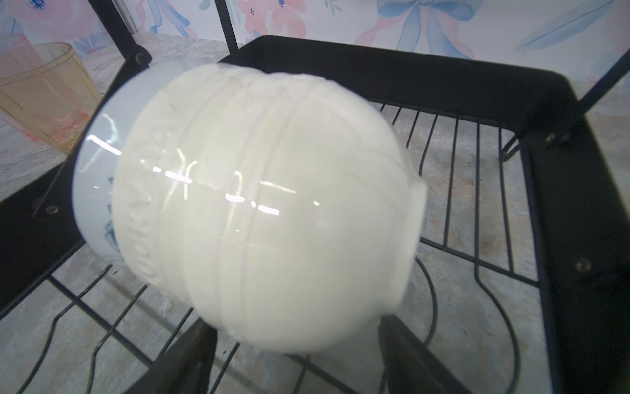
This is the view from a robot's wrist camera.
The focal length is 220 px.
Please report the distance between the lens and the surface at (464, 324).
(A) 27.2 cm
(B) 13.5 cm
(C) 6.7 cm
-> B
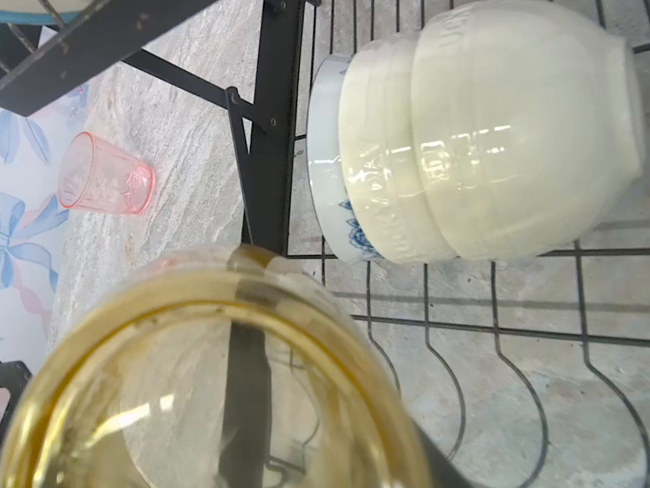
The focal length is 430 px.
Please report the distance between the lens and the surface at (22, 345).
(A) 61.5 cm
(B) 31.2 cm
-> A
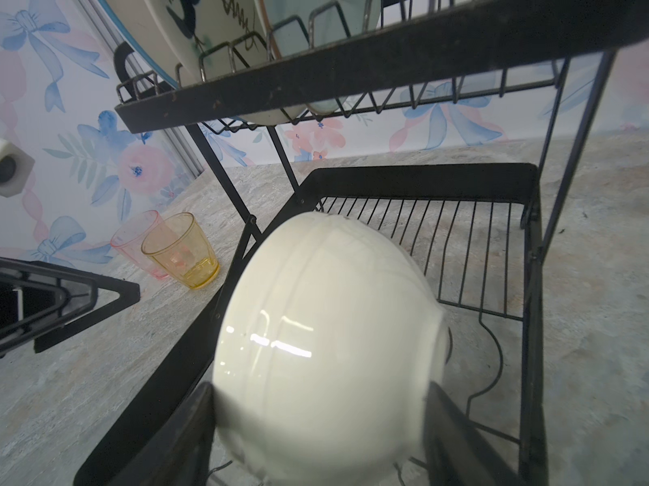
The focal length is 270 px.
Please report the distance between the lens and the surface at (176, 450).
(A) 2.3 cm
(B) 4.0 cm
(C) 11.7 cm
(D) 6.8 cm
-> D
